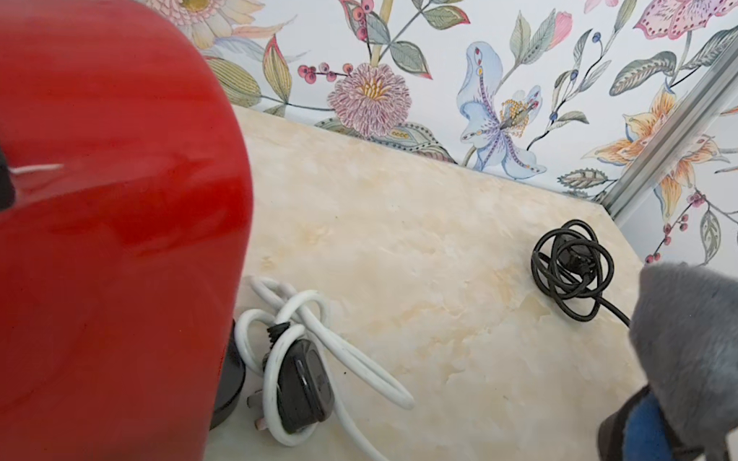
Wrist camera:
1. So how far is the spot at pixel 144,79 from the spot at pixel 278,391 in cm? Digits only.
18.4
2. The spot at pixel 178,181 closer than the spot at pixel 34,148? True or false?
false
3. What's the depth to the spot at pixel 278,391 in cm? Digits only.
27.7
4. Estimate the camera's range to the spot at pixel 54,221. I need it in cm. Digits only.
11.7
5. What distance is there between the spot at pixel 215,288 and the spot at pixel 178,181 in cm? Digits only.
3.7
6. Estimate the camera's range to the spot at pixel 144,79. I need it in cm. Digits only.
13.3
